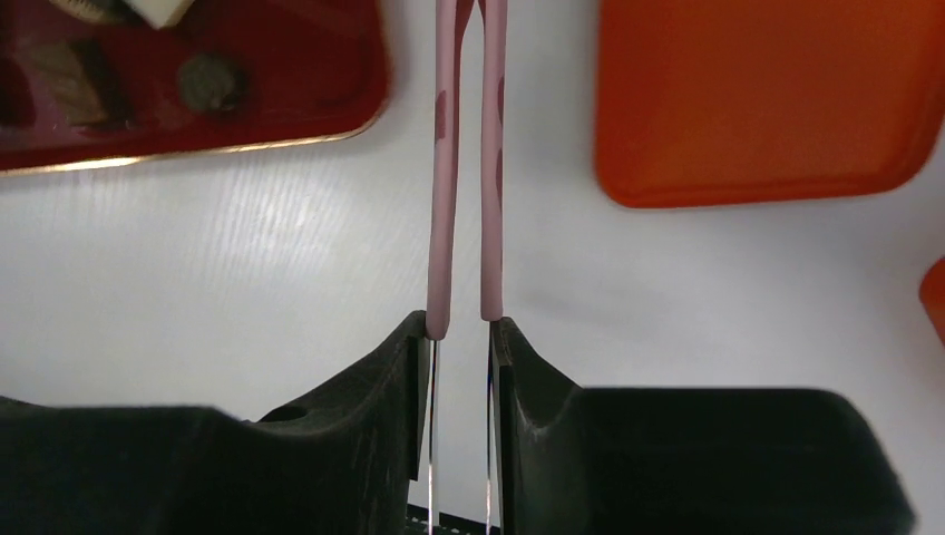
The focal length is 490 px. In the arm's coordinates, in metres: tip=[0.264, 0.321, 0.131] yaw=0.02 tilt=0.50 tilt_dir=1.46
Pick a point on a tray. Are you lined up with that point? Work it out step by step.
Tray: pixel (307, 47)
Spot straight below the gripper: (456, 216)
Error right in the picture ≈ -0.066 m
Error up in the picture ≈ 0.084 m
Picture right, in the arm's axes = (cos(yaw), sin(yaw)) = (cos(0.02), sin(0.02)) = (1.000, 0.020)
Picture up, in the arm's axes = (-sin(yaw), cos(yaw)) = (-0.020, 1.000)
Move = error right * picture right + error up * picture up = -0.066 * (1.000, 0.020) + 0.084 * (-0.020, 1.000) = (-0.068, 0.083) m
Target = tip + move = (0.264, 0.321) + (-0.068, 0.083) = (0.196, 0.404) m
Length of the move = sqrt((-0.068)^2 + 0.083^2) = 0.107 m
Lined up (within 0.02 m)? 0.107 >= 0.02, so no
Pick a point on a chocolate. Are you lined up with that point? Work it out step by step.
Chocolate: pixel (70, 61)
Spot straight below the gripper: (456, 216)
Error right in the picture ≈ -0.161 m
Error up in the picture ≈ 0.078 m
Picture right, in the arm's axes = (cos(yaw), sin(yaw)) = (cos(0.02), sin(0.02)) = (1.000, 0.020)
Picture up, in the arm's axes = (-sin(yaw), cos(yaw)) = (-0.020, 1.000)
Move = error right * picture right + error up * picture up = -0.161 * (1.000, 0.020) + 0.078 * (-0.020, 1.000) = (-0.163, 0.075) m
Target = tip + move = (0.264, 0.321) + (-0.163, 0.075) = (0.101, 0.396) m
Length of the move = sqrt((-0.163)^2 + 0.075^2) = 0.179 m
Lined up (within 0.02 m)? 0.179 >= 0.02, so no
